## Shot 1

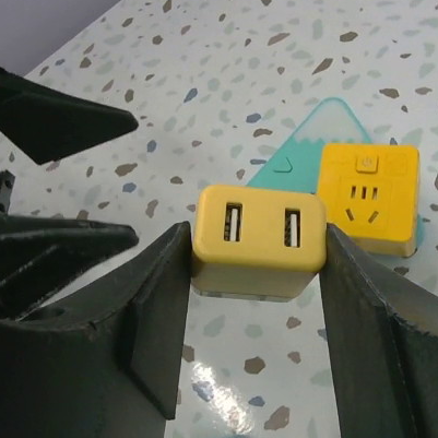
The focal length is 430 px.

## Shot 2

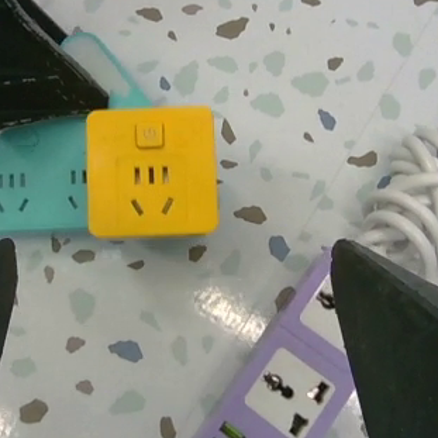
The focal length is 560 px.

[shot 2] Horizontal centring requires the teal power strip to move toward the right.
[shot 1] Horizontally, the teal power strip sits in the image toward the right.
